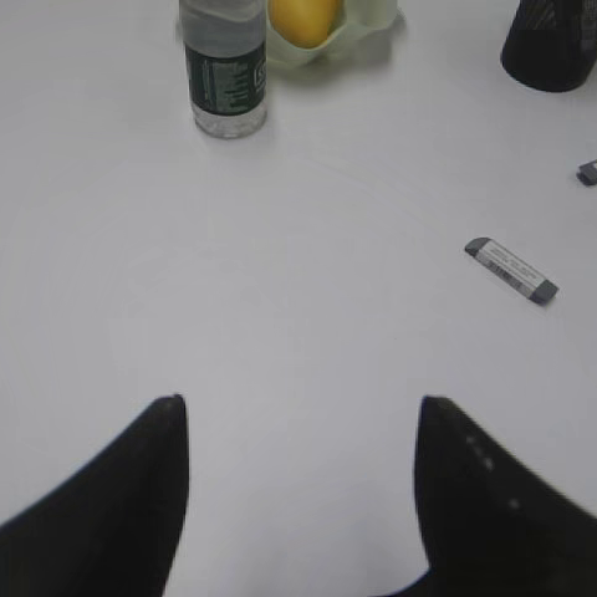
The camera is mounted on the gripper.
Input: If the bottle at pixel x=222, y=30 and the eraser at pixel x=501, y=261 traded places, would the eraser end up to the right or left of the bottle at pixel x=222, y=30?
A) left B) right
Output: A
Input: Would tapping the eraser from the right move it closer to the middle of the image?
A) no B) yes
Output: B
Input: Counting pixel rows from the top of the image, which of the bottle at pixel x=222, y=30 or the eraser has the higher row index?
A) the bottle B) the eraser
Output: B
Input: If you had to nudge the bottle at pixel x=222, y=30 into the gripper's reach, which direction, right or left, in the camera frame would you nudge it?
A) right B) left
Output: A
